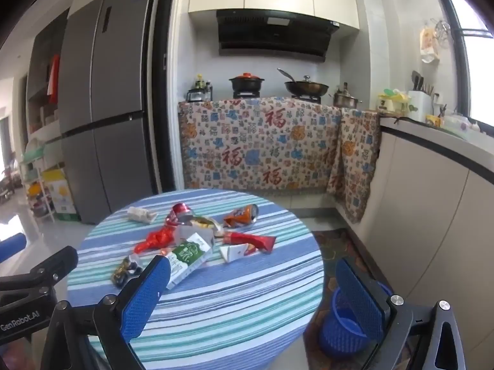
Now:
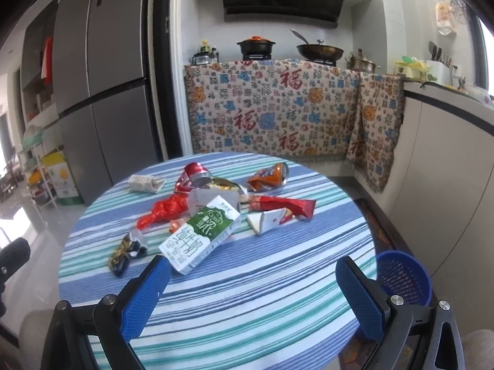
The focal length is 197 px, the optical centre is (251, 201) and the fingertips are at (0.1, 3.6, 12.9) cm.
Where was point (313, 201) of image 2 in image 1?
[273, 238]
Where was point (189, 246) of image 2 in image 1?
[173, 269]
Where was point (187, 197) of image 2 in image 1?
[174, 230]
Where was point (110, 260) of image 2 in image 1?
[113, 275]
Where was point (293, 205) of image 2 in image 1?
[256, 241]
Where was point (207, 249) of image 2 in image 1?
[186, 271]
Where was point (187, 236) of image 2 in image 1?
[171, 261]
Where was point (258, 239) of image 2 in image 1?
[226, 266]
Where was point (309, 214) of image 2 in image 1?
[269, 248]
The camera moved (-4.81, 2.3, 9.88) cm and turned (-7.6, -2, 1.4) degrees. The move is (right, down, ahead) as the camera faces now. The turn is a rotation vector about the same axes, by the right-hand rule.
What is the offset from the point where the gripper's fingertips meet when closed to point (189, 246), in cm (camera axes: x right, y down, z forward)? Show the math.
In image 1: (173, 269)
Lens distortion: too large to triangulate
Depth by eye ≈ 24.3 cm
Right of the camera ≈ -8.0 cm
Down from the camera ≈ 5.9 cm
Offset = (right, down, depth) − fingertips = (-8.0, 5.9, 24.3) − (0.1, 3.6, 12.9) = (-8.1, 2.3, 11.4) cm
Between the fingers? no
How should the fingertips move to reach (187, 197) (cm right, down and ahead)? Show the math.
In image 1: (174, 230)
Lens distortion: small
Corrected for the turn = (174, 230) rotated by (7.6, 2, -1.4) degrees = (183, 205)
Parallax in y = 205 − 197 = 8 px, too small to triangulate
Depth by eye ≈ 36.5 cm
Right of the camera ≈ -12.3 cm
Down from the camera ≈ -0.8 cm
Offset = (right, down, depth) − fingertips = (-12.3, -0.8, 36.5) − (0.1, 3.6, 12.9) = (-12.4, -4.4, 23.6) cm
Between the fingers? no
